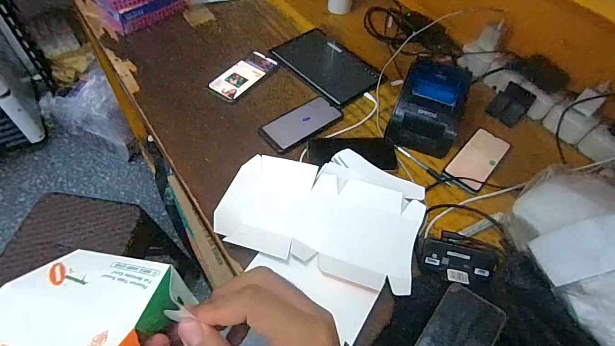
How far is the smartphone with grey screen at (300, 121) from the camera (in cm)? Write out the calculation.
Edge pixels: (267, 142), (334, 106)
Actual size across the view ~ 15.5 cm
Apparent size = sqrt((334 - 267)**2 + (142 - 106)**2) = 76 px
Focal length ~ 360 px
Depth = focal length * actual size / apparent size = 360 * 15.5 / 76 = 73.4 cm
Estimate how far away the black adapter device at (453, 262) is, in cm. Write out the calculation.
Edge pixels: (422, 244), (493, 273)
Actual size across the view ~ 11.6 cm
Apparent size = sqrt((493 - 422)**2 + (273 - 244)**2) = 77 px
Depth = focal length * actual size / apparent size = 360 * 11.6 / 77 = 54.2 cm
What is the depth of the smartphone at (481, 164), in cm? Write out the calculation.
Edge pixels: (493, 134), (458, 185)
Actual size across the view ~ 12.1 cm
Apparent size = sqrt((493 - 458)**2 + (185 - 134)**2) = 62 px
Depth = focal length * actual size / apparent size = 360 * 12.1 / 62 = 70.3 cm
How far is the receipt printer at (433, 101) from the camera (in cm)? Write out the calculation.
Edge pixels: (444, 62), (415, 150)
Actual size across the view ~ 18.3 cm
Apparent size = sqrt((444 - 415)**2 + (150 - 62)**2) = 93 px
Depth = focal length * actual size / apparent size = 360 * 18.3 / 93 = 70.8 cm
